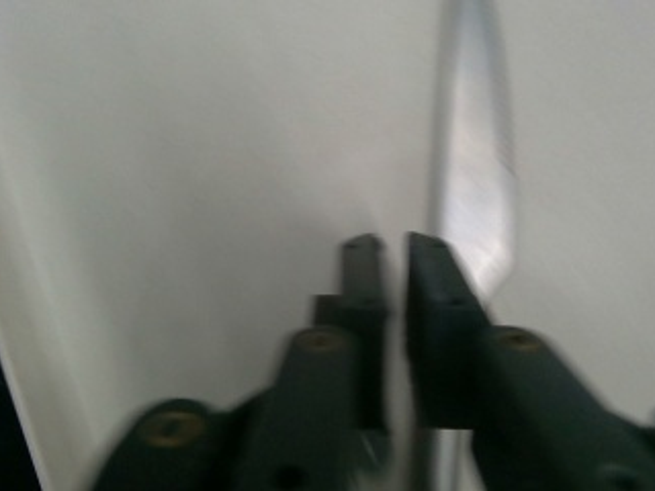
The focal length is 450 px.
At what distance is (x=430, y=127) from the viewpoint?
0.428 feet

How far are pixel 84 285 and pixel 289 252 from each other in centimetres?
6.6

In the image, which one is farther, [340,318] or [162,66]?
[162,66]

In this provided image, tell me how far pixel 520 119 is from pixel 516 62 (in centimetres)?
1.8

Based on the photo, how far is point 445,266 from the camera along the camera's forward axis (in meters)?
0.09

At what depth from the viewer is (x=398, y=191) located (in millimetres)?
130

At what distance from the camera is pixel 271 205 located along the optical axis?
135mm

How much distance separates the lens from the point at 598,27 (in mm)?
126

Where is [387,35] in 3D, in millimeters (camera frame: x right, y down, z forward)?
(19, -64, 135)

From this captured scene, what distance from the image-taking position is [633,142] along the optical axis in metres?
0.12

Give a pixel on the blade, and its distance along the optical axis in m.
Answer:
(469, 154), 0.128 m

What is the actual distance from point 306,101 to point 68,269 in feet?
0.30

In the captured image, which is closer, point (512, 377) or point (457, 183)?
point (512, 377)

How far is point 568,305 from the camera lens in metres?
0.12

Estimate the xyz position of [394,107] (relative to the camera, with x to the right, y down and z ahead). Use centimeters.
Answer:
(2.0, -4.1, 13.3)

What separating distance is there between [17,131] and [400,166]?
0.409 ft

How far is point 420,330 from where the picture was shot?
0.266 feet

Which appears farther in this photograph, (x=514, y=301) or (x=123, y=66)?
(x=123, y=66)
